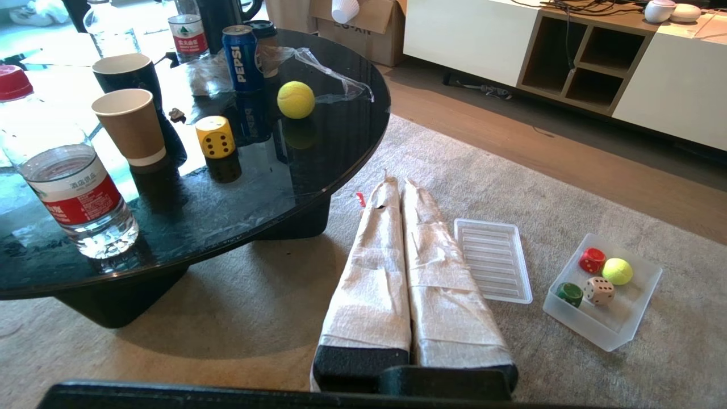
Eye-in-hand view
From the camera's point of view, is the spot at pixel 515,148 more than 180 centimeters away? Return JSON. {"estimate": false}
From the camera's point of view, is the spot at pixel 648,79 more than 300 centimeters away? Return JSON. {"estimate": false}
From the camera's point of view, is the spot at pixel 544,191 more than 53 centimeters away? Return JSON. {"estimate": true}
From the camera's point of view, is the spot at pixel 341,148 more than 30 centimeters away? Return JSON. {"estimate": true}
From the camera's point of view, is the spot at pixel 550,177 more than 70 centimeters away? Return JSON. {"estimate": true}
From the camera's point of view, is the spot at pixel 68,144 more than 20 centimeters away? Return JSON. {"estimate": true}
